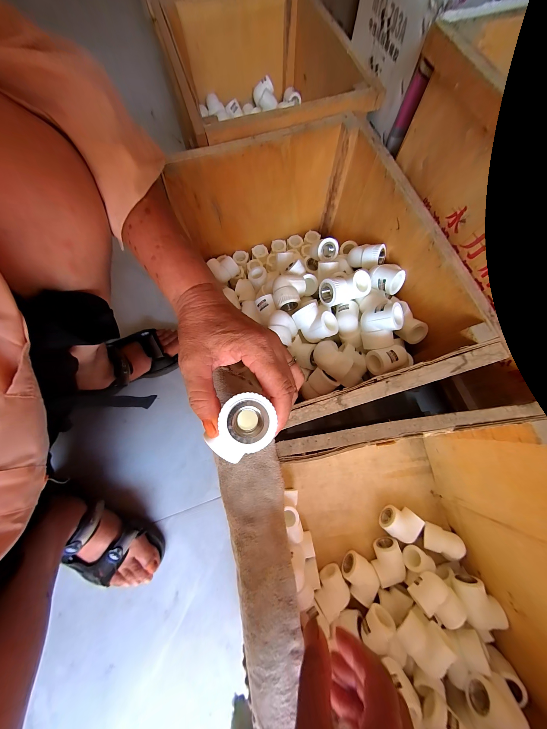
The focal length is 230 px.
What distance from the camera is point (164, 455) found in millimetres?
467

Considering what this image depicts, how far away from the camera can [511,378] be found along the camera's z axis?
293mm

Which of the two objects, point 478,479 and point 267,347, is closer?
point 267,347

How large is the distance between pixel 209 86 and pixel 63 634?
1262 millimetres

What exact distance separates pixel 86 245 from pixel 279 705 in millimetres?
378

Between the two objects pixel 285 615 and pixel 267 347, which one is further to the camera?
pixel 285 615

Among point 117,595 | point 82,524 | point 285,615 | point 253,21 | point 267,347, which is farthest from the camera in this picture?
point 253,21

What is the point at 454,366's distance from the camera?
0.828 feet

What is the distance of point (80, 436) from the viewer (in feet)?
1.51

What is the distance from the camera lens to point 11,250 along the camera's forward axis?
142mm

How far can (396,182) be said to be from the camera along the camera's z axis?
32.7 cm

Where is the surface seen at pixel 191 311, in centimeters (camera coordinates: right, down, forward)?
(-6.5, -4.1, 18.2)

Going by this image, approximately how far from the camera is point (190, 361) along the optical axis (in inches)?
6.65

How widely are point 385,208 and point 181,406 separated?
52.4cm

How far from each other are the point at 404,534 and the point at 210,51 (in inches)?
44.15

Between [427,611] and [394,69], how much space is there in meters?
0.81

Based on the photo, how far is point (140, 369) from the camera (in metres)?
0.46

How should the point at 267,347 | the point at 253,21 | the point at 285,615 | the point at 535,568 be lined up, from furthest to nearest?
the point at 253,21 > the point at 535,568 > the point at 285,615 > the point at 267,347

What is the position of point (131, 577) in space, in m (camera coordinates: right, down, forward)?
(-0.235, 0.353, 0.385)

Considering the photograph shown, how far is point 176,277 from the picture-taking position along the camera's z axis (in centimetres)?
18.9

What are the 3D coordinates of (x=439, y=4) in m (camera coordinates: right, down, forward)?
(0.195, -0.422, 0.272)

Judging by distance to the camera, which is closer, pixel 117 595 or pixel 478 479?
pixel 478 479

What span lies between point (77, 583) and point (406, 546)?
1.892 feet
